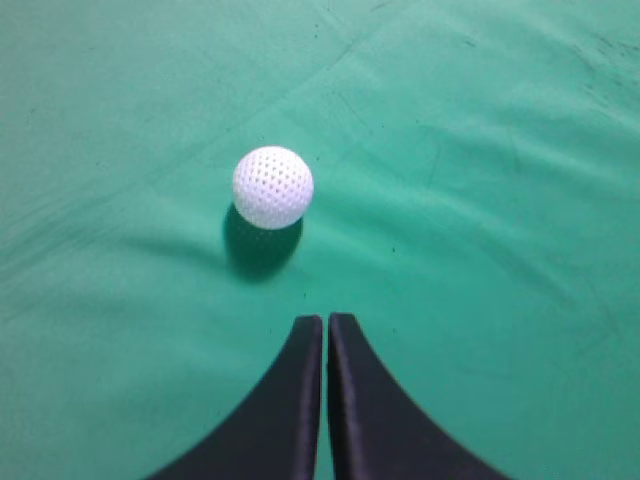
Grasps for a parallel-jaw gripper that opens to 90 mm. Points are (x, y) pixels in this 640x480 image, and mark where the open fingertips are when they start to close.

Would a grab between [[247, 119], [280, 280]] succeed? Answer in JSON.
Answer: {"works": true}

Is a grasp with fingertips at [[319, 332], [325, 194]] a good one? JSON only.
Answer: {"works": false, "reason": "slips"}

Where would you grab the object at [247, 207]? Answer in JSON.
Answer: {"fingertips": [[212, 193], [329, 200]]}

